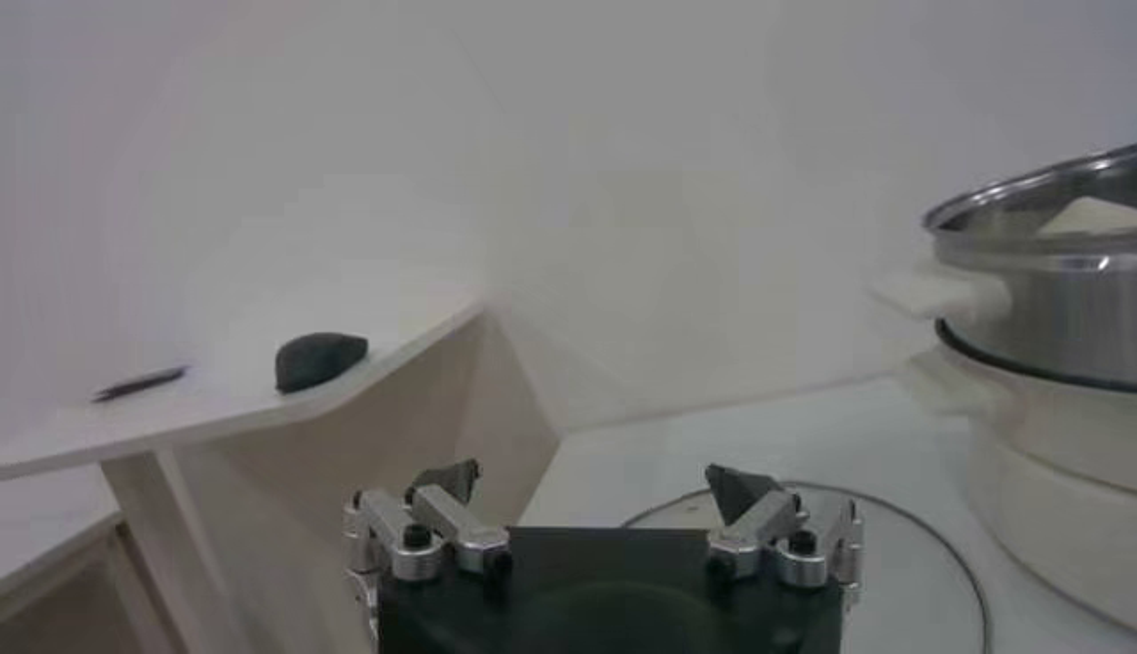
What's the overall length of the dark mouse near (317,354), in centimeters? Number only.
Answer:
8.5
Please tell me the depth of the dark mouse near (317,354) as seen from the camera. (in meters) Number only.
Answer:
0.542
